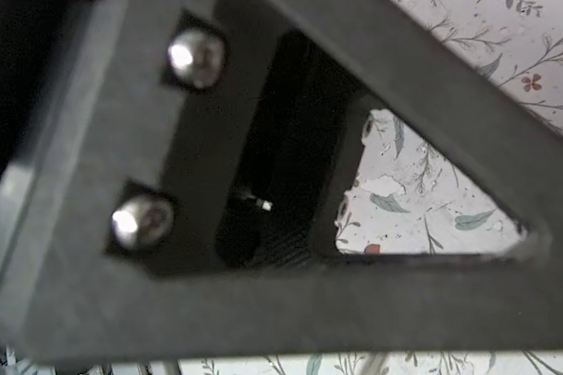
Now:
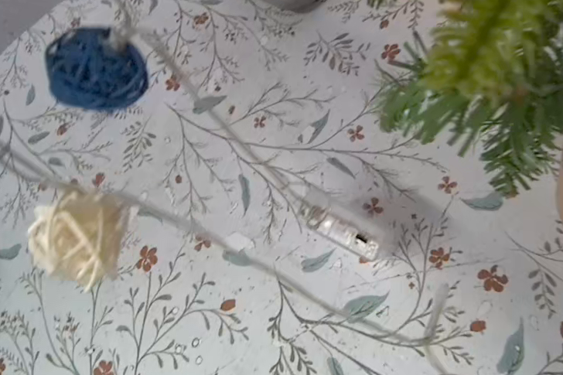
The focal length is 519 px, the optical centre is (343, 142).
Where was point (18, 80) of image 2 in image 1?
hidden
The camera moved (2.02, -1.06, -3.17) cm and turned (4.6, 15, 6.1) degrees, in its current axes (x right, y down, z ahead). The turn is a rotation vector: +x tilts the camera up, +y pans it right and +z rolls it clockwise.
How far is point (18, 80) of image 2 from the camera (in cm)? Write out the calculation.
Match in image 1: hidden, so can't triangulate
Depth by eye ≈ 55.9 cm
